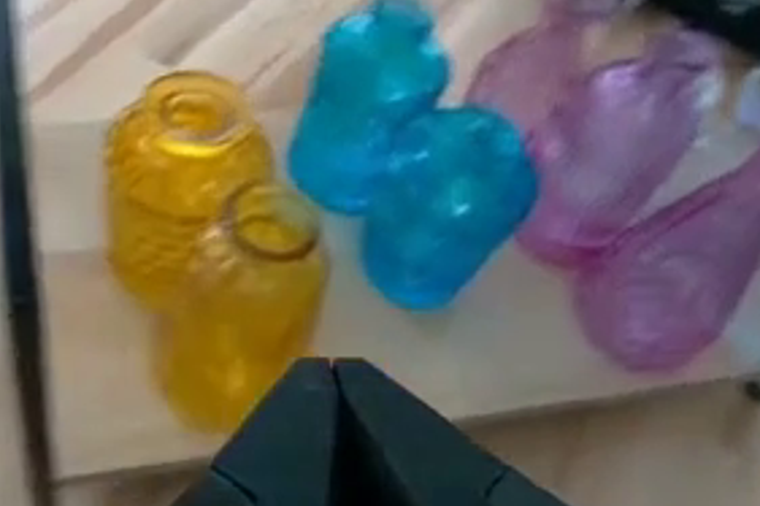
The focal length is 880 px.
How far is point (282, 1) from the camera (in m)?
0.63
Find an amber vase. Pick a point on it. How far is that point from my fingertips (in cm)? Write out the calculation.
Where the fingertips would meet: at (341, 398), depth ≈ 11.0 cm
Amber vase: at (239, 320), depth ≈ 32.4 cm
Ahead = object depth - fingertip depth = 32.4 - 11.0 = 21.4 cm
Right of the fingertips ≈ -1.8 cm
Down from the fingertips ≈ 0.9 cm
Distance = √(ahead² + right² + down²) = √(21.4² + (-1.8)² + 0.9²) = 21.5 cm
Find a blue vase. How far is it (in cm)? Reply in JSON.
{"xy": [455, 193], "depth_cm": 37.7}
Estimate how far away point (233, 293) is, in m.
0.32
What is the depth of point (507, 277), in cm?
45.9
